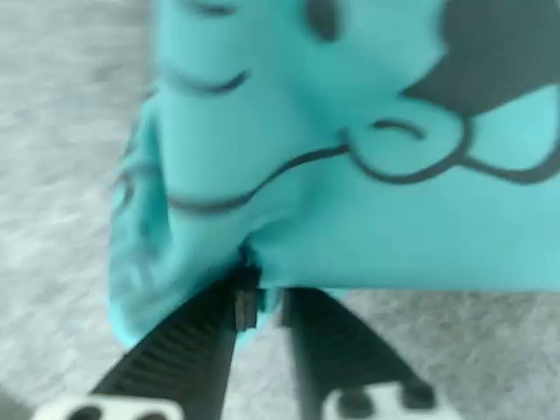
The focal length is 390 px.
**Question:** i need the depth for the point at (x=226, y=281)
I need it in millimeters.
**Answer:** 124 mm

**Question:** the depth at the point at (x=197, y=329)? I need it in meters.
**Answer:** 0.101 m

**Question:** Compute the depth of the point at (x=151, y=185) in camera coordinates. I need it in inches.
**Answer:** 5.1 in

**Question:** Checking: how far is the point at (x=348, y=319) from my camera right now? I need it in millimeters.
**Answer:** 107 mm

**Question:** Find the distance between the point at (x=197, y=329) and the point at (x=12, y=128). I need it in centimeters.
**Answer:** 8.9 cm

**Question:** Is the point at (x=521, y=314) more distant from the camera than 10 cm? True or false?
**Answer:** true

